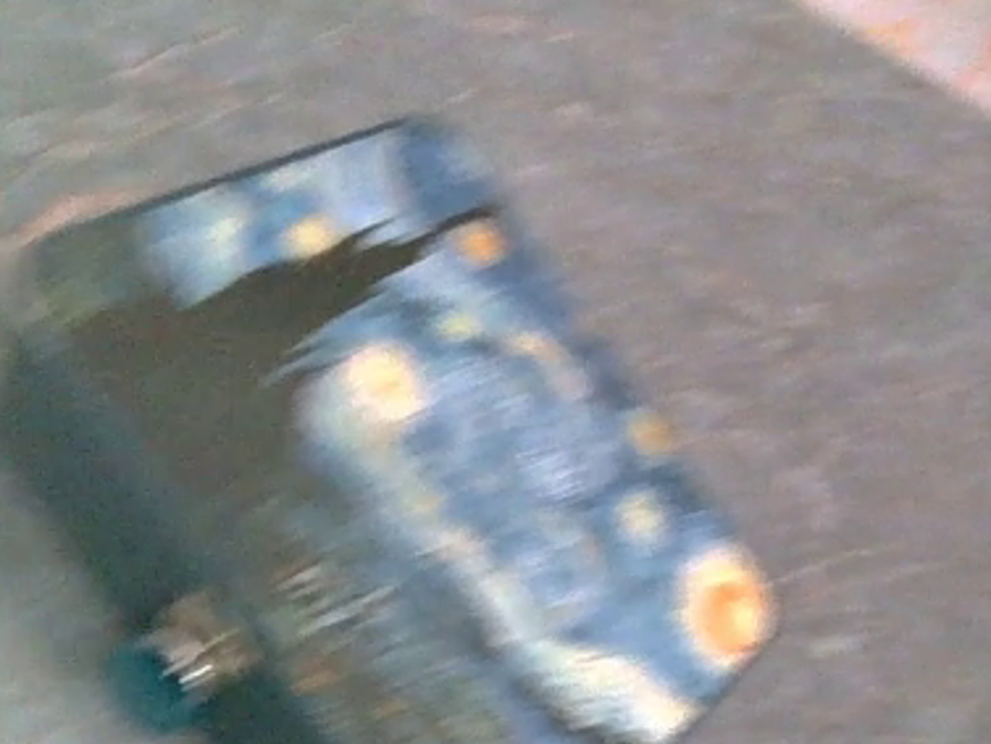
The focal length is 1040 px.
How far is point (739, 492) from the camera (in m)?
0.41
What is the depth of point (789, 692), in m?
0.39
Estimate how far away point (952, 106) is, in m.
0.64
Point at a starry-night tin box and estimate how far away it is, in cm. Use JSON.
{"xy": [398, 537], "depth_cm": 23.3}
